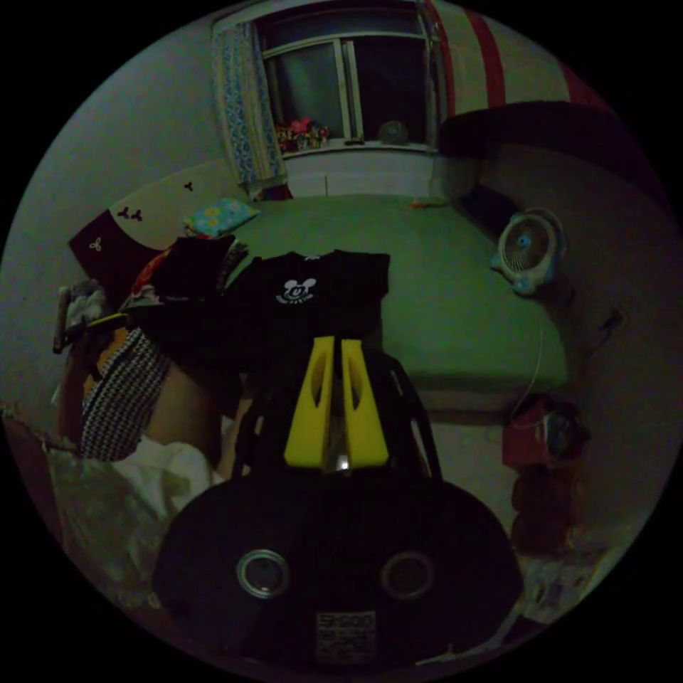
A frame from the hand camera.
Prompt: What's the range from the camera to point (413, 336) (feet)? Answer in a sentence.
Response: I'd estimate 2.6 ft.

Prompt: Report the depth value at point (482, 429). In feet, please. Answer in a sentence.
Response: It's 3.9 ft away.

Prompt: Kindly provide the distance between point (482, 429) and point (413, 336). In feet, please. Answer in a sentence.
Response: It's about 3.5 ft.

